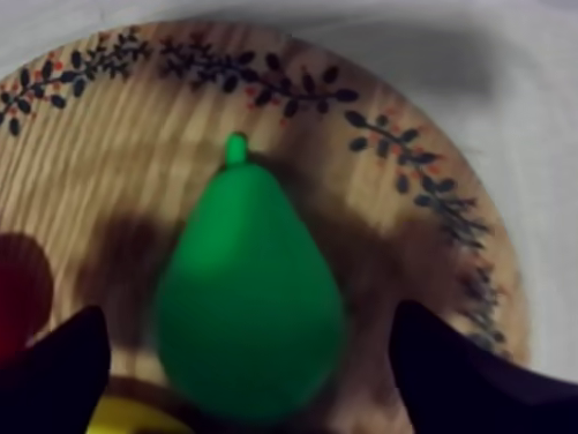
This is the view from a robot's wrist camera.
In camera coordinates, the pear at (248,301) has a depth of 12 cm.
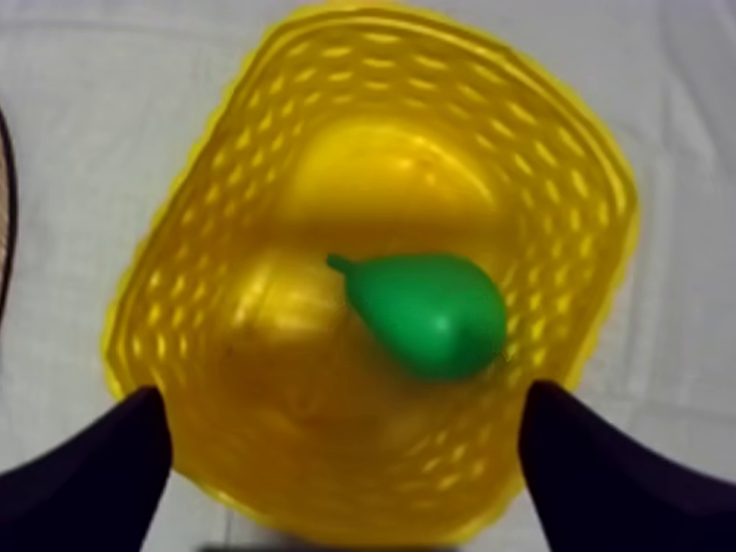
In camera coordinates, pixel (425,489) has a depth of 24 cm.
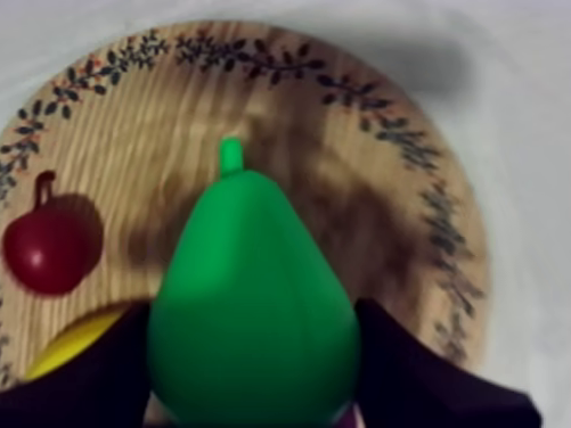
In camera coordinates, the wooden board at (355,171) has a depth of 22 cm.
